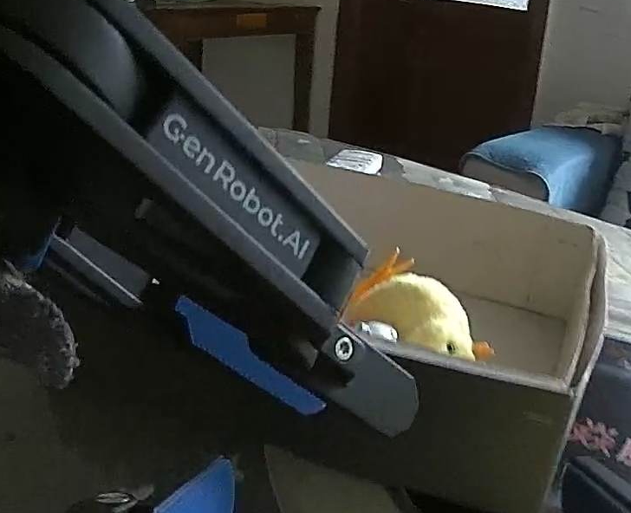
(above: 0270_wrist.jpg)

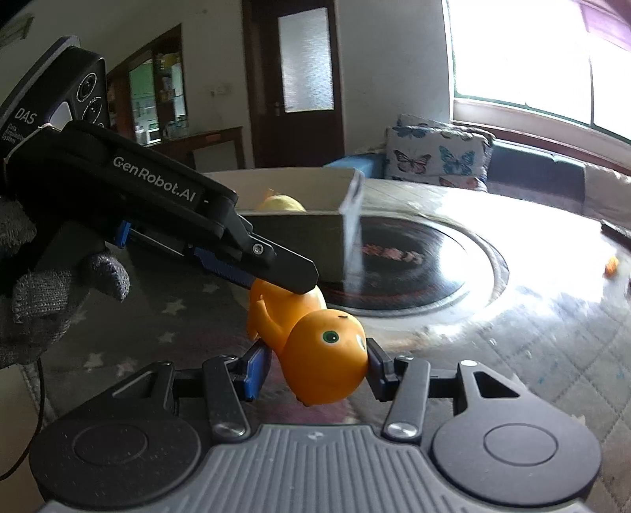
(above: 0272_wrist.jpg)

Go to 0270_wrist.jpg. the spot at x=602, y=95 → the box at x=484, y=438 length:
6.3 feet
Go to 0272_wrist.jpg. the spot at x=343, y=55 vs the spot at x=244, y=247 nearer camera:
The spot at x=244, y=247
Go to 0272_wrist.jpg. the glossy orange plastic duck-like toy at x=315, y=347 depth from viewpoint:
0.4 feet
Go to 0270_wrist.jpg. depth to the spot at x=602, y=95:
6.1 feet
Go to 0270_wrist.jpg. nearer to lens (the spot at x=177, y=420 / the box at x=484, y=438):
The box at x=484, y=438
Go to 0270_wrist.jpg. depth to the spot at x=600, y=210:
5.2 feet
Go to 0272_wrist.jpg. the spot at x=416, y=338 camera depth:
0.7 feet
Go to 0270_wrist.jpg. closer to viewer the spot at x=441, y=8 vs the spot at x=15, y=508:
The spot at x=15, y=508
